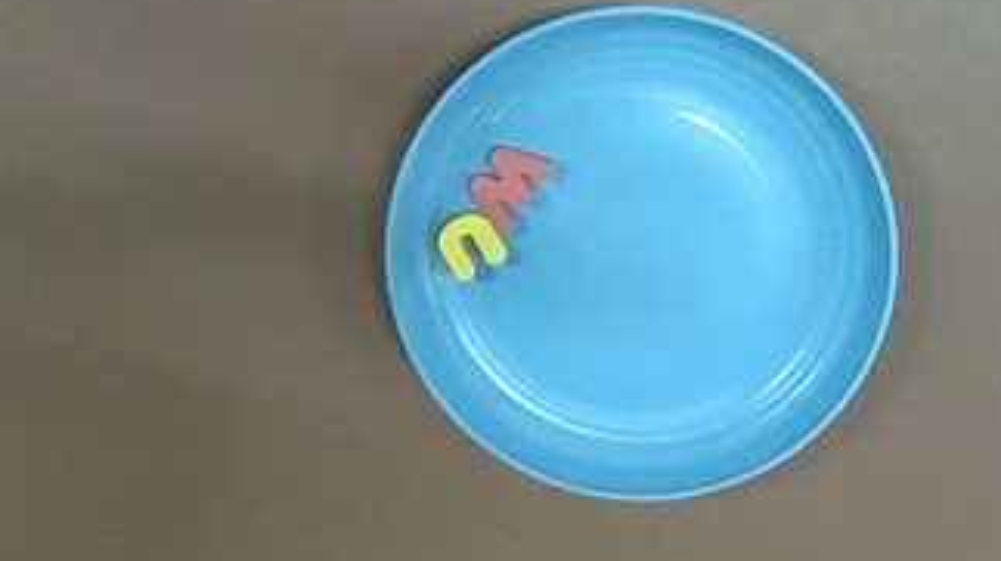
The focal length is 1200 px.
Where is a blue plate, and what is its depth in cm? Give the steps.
Position in the image: (646, 218)
Edge pixels: (400, 172), (885, 334)
Size in pixels = √((885 − 400)² + (334 − 172)²) = 511 px
True size ≈ 19.8 cm
Depth = focal length × true size ÷ size in pixels = 1200 × 19.8 ÷ 511 = 46.5 cm
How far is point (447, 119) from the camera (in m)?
0.46
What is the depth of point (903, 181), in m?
0.47
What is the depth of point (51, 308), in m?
0.52
